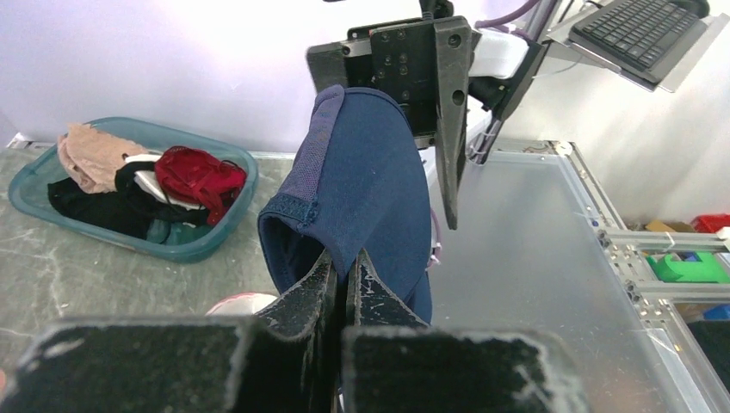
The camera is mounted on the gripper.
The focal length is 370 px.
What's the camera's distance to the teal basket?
I'd say 22.1 inches.
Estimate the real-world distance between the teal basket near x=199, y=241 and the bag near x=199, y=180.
The distance is about 4.4 inches.
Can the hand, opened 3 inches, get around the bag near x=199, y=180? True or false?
false
